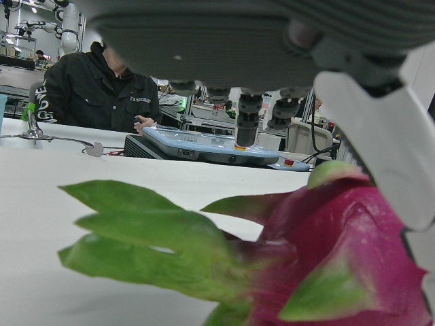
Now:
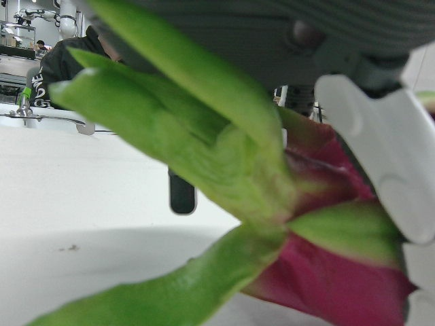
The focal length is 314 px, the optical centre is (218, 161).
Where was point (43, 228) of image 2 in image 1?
hidden
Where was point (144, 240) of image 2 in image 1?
hidden
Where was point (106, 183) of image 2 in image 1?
hidden
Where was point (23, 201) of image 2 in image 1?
[47, 225]
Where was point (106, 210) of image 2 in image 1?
hidden
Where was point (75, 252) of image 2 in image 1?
hidden
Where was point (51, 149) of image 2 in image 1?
[65, 172]
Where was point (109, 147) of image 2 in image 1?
[116, 170]
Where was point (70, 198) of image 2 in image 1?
hidden
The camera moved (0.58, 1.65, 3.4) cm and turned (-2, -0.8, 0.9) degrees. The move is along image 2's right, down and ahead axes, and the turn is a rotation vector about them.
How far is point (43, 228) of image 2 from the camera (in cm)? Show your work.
Match in image 1: hidden, so can't triangulate
Depth ~ 20.4 cm
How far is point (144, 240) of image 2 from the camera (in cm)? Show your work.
Match in image 1: hidden, so can't triangulate
Depth ~ 21.1 cm
